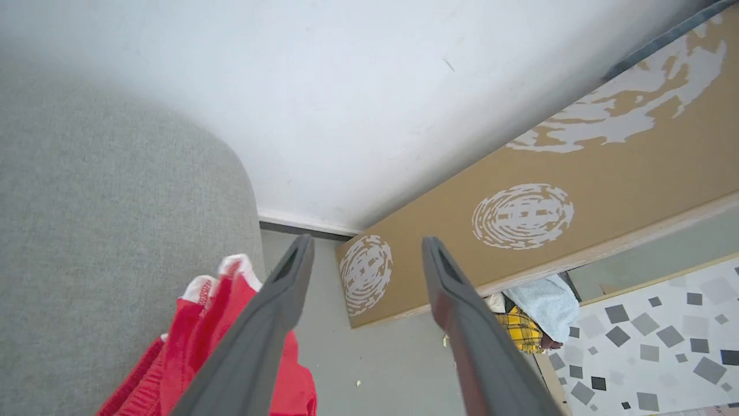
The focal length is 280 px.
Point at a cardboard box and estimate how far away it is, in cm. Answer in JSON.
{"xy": [607, 178], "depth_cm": 41.7}
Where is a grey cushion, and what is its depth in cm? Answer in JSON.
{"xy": [129, 208], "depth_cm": 23.4}
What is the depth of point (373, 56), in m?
0.392
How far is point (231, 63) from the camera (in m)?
0.352
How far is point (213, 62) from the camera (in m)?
0.346
